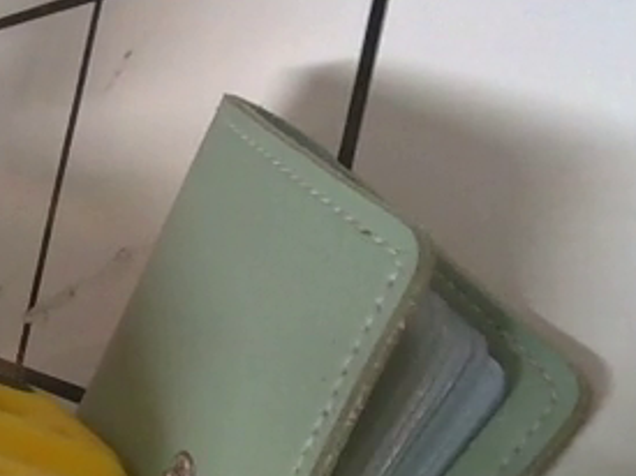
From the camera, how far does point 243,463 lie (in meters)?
0.120

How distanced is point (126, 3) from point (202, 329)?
119 millimetres

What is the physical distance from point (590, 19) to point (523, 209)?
1.06 inches

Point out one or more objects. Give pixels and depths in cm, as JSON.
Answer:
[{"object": "flat grey-green folding wallet", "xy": [248, 324], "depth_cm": 12.7}]

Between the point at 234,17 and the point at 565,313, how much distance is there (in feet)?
0.332

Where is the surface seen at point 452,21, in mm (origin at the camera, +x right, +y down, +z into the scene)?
(20, -33, 152)

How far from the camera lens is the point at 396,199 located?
151mm

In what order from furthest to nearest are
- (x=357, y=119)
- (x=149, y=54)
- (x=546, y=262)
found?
(x=149, y=54) → (x=357, y=119) → (x=546, y=262)

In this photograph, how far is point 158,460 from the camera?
0.460 ft

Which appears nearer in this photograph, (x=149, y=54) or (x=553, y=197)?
(x=553, y=197)

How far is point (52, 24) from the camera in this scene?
0.838 ft

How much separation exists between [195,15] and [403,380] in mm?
114

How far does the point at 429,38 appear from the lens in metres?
0.155

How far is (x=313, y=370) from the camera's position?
4.44 inches

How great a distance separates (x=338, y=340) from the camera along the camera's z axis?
110 mm

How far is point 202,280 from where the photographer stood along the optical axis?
14.1 centimetres

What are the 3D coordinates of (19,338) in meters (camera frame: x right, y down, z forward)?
(-0.077, 0.026, 0.229)

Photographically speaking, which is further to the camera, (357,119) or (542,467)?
(357,119)
